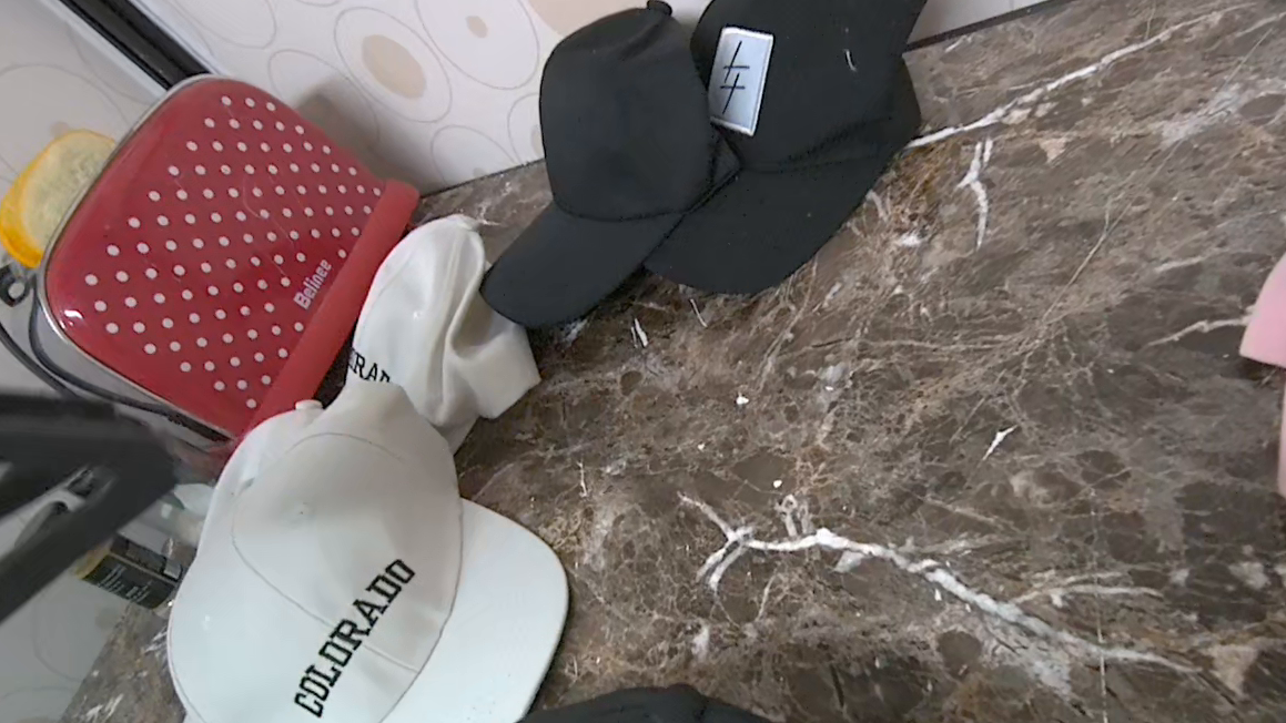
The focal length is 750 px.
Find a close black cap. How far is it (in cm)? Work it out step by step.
Pixel: (635, 154)
Edges: (539, 115), (662, 238)
Size in pixels = √((662 − 539)² + (238 − 115)²) = 174 px
Real size ≈ 10.8 cm
Distance = focal length × real size ÷ size in pixels = 750 × 10.8 ÷ 174 = 46.6 cm
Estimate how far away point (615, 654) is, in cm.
35.4
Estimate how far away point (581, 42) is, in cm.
45.6
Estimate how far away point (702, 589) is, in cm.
34.7
